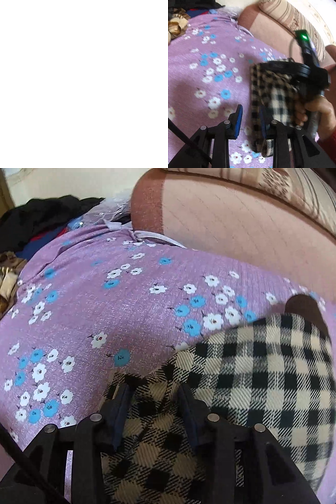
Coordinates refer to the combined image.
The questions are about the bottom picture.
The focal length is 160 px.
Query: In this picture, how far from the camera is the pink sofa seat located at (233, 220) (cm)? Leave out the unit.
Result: 23.5
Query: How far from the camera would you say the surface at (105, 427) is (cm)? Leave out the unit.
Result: 6.6
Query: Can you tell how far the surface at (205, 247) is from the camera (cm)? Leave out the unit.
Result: 30.1
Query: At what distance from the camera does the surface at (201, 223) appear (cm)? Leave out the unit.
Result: 26.2
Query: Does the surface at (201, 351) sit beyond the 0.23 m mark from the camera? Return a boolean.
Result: False
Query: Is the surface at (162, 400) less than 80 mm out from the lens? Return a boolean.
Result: False
